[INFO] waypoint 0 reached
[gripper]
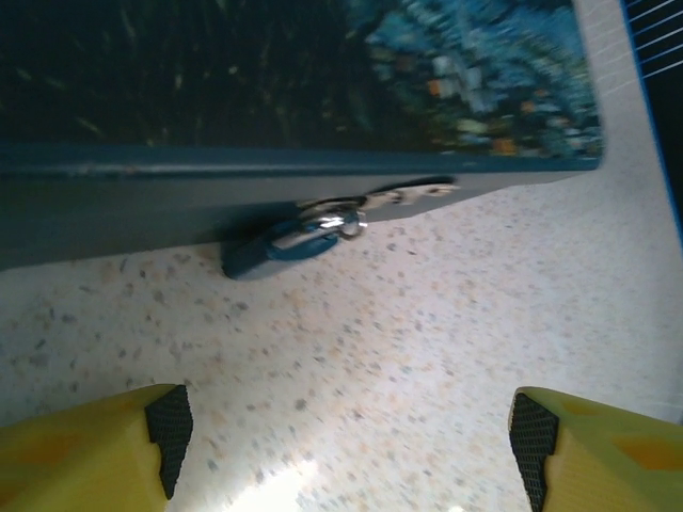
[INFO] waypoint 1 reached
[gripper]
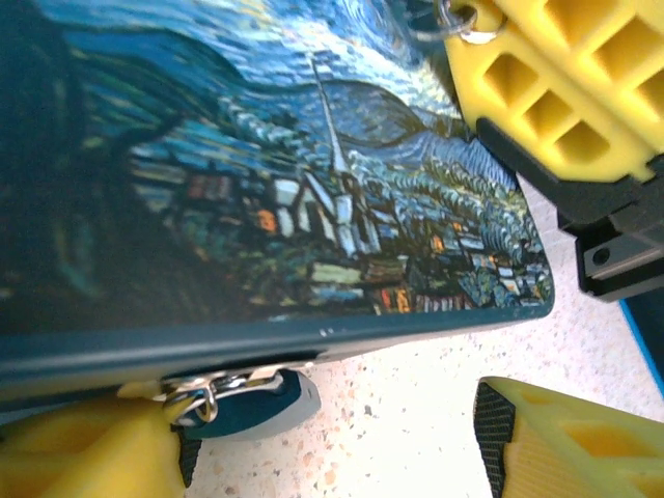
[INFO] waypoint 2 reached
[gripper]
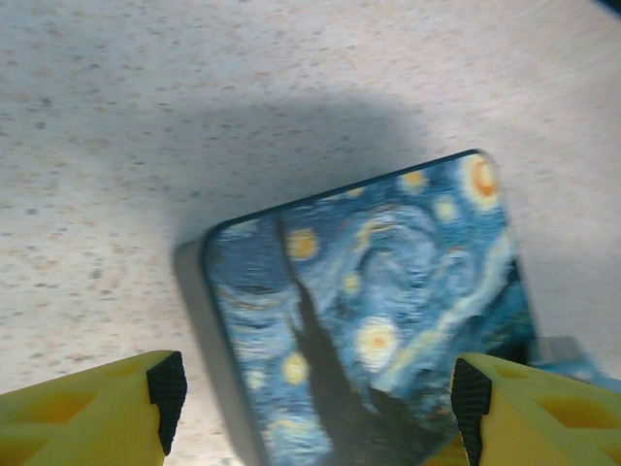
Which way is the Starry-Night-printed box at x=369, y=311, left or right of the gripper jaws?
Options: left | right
right
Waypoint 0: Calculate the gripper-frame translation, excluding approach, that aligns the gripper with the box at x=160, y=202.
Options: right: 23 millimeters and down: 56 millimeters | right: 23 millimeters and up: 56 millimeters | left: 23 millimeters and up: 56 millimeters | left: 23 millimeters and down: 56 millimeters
left: 23 millimeters and up: 56 millimeters
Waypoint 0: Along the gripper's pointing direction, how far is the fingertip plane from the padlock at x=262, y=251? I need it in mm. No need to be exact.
25 millimeters
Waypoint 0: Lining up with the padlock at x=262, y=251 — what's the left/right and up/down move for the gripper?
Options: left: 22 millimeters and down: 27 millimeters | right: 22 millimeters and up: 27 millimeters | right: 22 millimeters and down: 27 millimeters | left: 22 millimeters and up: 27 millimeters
left: 22 millimeters and up: 27 millimeters
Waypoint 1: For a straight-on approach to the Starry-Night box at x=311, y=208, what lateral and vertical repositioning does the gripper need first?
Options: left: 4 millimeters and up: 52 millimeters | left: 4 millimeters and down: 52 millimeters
left: 4 millimeters and up: 52 millimeters
